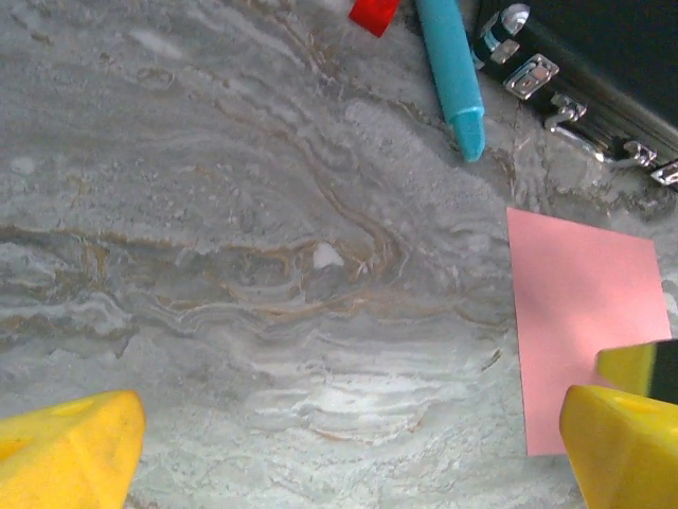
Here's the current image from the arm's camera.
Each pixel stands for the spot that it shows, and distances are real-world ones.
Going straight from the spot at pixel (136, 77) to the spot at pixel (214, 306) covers 0.154m.
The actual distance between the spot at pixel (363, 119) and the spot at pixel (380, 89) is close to 0.036m.
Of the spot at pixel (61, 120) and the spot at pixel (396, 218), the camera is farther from the spot at pixel (396, 218).
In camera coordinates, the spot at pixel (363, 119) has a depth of 0.323m.
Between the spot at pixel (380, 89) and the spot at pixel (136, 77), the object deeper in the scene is the spot at pixel (380, 89).
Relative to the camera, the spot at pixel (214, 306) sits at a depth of 0.245m.
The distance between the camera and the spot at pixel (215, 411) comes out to 0.231m.
